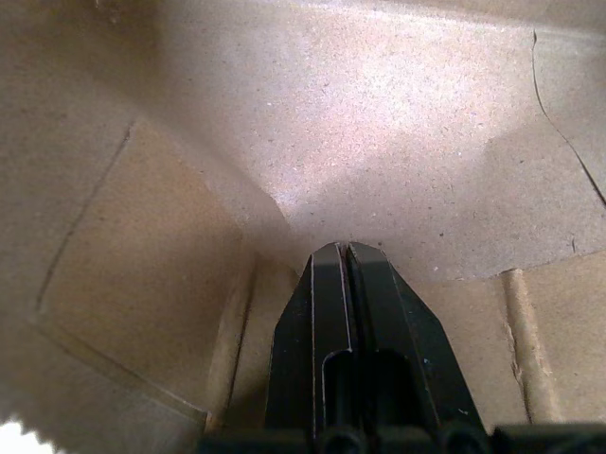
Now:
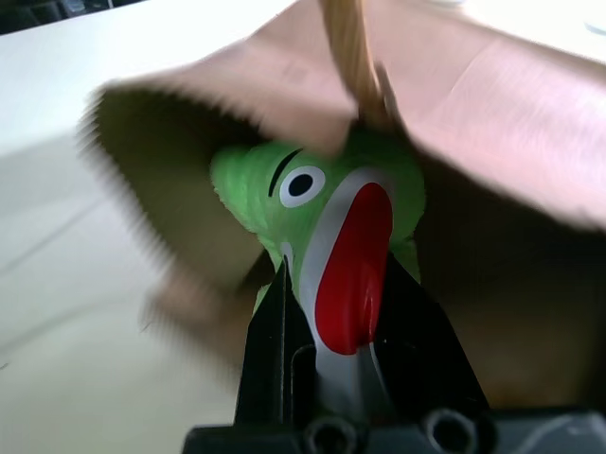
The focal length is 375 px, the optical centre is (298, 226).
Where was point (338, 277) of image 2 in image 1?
moved
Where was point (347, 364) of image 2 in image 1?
moved
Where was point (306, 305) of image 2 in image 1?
moved
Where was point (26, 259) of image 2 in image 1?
out of view
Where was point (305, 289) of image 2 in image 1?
moved
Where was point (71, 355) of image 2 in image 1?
out of view
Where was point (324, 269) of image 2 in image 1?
moved
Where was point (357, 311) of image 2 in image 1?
moved
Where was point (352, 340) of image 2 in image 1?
moved
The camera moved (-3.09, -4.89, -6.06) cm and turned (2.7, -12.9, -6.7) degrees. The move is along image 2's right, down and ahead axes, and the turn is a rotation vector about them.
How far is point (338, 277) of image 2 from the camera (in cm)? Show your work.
Match in image 1: it moved, so can't triangulate
Depth ~ 6.3 cm
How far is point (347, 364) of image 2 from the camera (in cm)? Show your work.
Match in image 1: it moved, so can't triangulate
Depth ~ 6.0 cm
